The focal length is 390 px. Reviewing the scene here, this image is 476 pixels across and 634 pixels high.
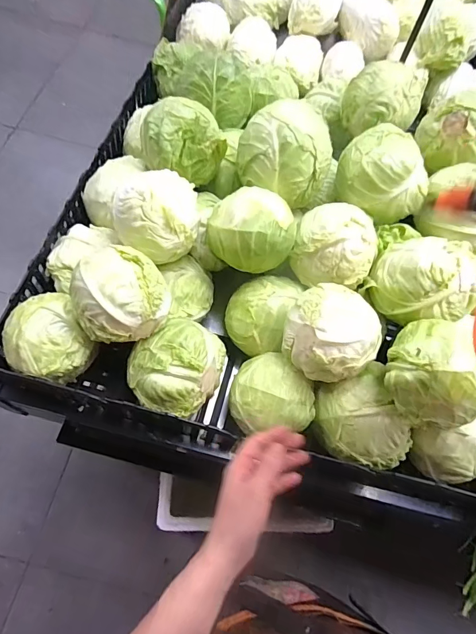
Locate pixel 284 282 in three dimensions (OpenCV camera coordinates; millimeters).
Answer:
(71, -53, 603)

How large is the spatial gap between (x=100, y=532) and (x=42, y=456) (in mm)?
315

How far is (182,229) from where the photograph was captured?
0.546 metres

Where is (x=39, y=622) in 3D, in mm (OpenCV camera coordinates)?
(-589, 905, 1154)

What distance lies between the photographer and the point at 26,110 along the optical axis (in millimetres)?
1859

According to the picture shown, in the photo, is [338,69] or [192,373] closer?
[192,373]

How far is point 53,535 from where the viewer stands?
4.069 ft

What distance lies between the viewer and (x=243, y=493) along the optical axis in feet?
1.276

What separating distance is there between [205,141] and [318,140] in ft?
0.549

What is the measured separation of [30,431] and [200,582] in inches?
48.44

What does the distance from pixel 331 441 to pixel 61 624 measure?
3.851 ft

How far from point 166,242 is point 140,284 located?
90 mm

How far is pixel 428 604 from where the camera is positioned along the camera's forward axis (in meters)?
1.254

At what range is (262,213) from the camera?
53.0 centimetres

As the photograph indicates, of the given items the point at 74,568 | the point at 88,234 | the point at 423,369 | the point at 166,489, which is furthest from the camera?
the point at 74,568

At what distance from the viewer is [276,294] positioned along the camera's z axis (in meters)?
0.576

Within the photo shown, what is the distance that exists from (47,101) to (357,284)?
6.406 feet

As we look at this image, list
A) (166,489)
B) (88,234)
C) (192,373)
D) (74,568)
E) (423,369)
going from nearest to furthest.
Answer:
(423,369) → (192,373) → (88,234) → (166,489) → (74,568)

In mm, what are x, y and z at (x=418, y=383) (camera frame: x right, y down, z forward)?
(210, 77, 451)

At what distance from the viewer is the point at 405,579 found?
1.290 meters

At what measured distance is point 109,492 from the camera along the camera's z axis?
129.3 centimetres

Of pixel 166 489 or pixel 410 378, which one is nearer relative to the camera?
pixel 410 378

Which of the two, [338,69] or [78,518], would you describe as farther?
[78,518]
